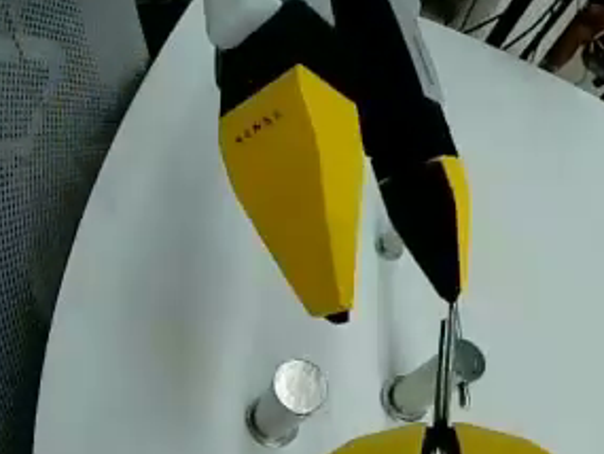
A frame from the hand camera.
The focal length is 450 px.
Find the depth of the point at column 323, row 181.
About 9.6 cm.

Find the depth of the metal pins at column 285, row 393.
About 14.5 cm.

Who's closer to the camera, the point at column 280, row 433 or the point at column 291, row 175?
The point at column 291, row 175.

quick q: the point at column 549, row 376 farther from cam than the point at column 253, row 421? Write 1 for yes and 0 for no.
1

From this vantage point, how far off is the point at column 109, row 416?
About 17.9 cm.

